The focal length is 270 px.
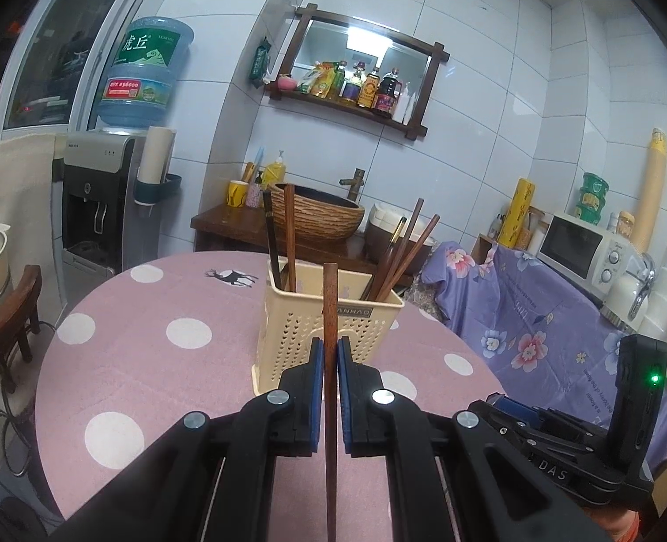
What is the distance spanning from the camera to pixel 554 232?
88.5 centimetres

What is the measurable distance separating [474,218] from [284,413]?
1.49 meters

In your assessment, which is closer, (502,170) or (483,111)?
(483,111)

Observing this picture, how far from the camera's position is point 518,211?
3.488 feet

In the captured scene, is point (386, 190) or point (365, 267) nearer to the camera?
point (365, 267)

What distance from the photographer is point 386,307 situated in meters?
0.27

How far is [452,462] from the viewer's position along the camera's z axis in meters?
0.06

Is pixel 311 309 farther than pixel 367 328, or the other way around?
pixel 367 328

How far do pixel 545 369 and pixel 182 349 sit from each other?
96.5 centimetres

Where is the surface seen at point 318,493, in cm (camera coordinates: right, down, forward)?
(-1.4, 21.5, 19.6)

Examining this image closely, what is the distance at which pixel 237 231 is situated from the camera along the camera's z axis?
0.84 m

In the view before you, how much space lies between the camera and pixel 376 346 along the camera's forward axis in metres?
0.30

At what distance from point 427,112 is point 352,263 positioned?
0.88 metres

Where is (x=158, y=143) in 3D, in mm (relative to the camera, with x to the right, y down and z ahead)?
(-486, -360, 578)

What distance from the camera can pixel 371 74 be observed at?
0.97 m

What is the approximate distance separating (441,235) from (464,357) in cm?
95.5

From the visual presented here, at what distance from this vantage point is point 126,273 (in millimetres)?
407

